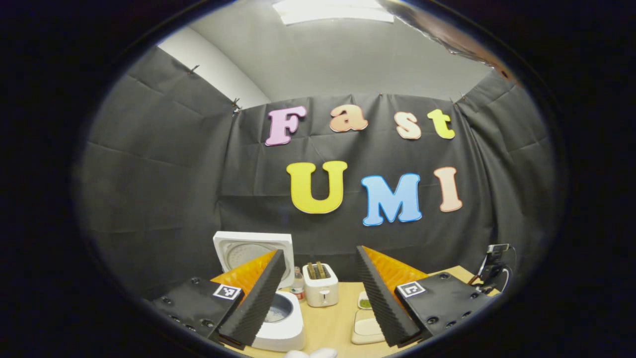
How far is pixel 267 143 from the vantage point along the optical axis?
1.078 m

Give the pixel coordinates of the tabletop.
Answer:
(338,317)

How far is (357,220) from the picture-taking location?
0.861m

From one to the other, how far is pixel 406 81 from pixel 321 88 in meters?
1.555

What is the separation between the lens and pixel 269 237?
0.432 meters

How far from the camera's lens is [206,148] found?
900mm

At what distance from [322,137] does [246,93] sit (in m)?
2.150

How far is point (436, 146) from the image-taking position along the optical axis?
2.717 ft

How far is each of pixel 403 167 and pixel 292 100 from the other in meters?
1.039

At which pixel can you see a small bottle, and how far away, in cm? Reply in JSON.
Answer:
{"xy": [297, 284], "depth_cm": 52.5}

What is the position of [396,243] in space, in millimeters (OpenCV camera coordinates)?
(449, 419, 781)

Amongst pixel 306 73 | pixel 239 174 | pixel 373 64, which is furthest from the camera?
pixel 306 73

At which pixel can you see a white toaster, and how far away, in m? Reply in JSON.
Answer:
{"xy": [320, 288], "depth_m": 0.473}

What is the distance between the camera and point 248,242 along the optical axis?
42.3 centimetres

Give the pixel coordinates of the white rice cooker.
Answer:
(280,323)

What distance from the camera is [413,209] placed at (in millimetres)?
800

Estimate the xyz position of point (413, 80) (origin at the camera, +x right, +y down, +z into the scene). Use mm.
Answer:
(1570, -1899, 1807)

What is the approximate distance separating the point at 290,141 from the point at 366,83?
219.5 centimetres

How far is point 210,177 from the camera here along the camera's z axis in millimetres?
933

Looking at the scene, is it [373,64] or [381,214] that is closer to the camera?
[381,214]

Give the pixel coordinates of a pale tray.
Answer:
(367, 330)

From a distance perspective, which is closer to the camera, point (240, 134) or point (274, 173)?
point (274, 173)
